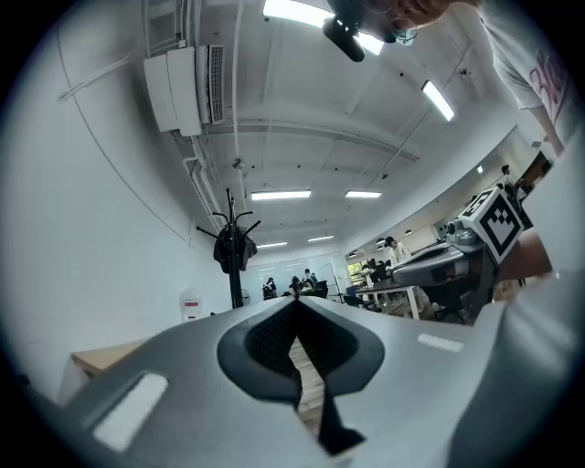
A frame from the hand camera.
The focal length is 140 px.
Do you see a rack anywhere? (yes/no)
yes
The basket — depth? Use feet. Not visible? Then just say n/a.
n/a
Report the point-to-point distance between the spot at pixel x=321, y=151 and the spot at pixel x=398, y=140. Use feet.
6.1 feet
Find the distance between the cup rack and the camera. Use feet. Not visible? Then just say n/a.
n/a
